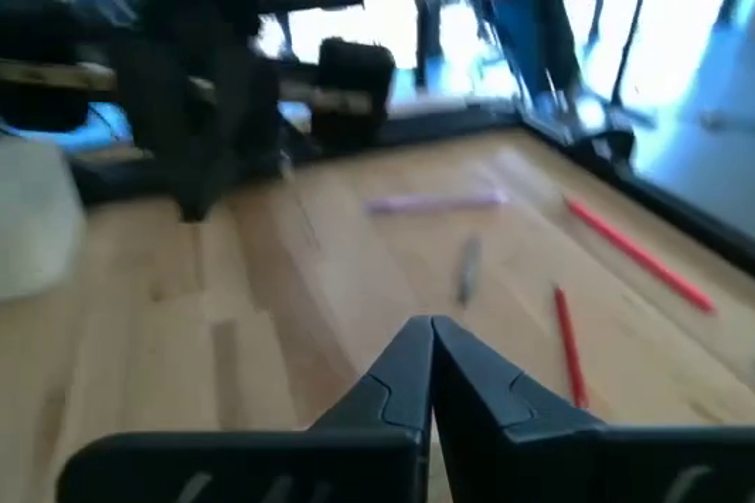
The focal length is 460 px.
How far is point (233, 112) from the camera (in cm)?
21.3
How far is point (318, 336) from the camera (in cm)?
32.7
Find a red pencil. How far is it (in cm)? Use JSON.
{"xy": [652, 264], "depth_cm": 37.6}
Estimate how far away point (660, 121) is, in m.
2.793
